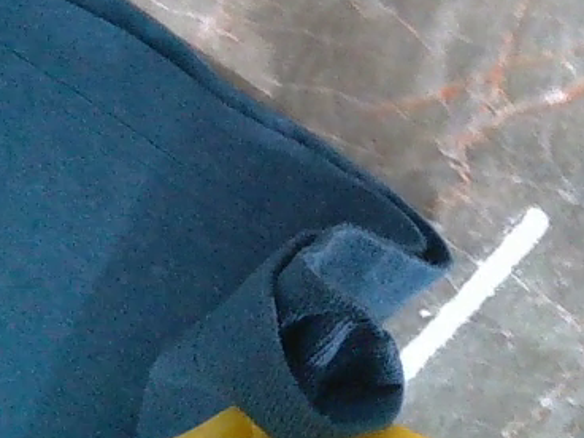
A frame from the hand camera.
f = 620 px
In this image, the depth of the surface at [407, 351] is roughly 16 centimetres.
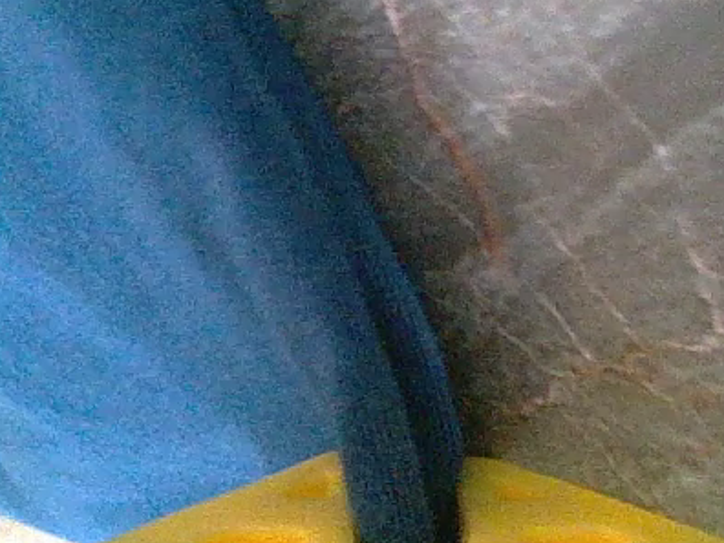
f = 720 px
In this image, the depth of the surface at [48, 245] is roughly 11 centimetres.
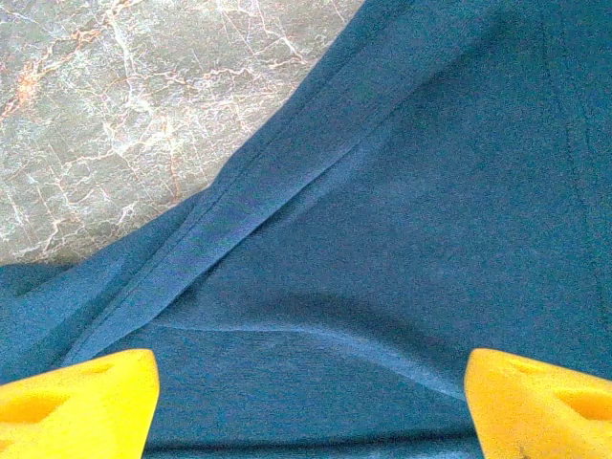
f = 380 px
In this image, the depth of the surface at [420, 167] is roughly 16 centimetres.
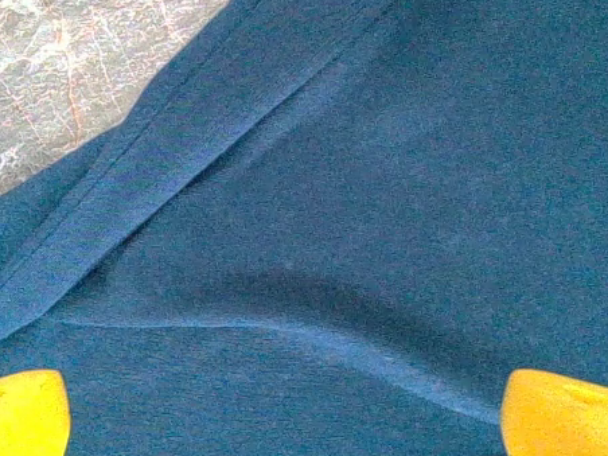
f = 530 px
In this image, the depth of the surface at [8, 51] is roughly 17 centimetres.
